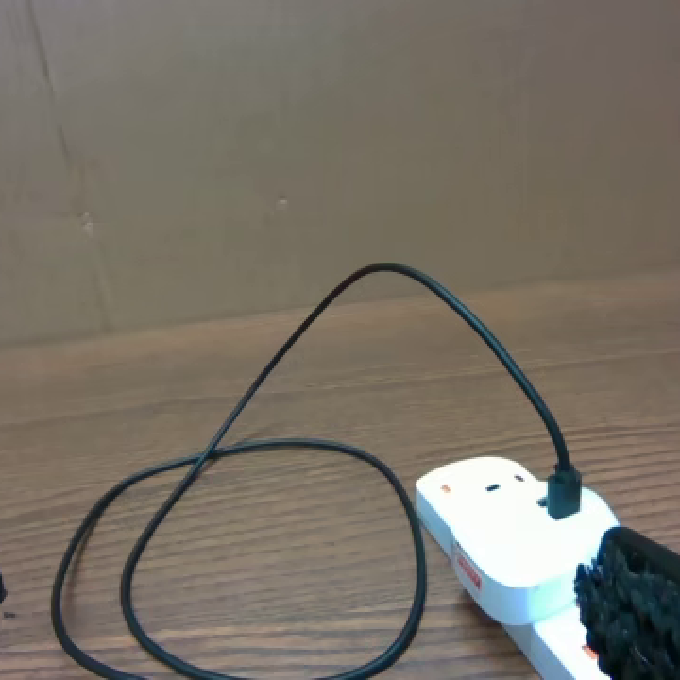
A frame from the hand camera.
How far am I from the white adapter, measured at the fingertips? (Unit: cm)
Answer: 20.7 cm
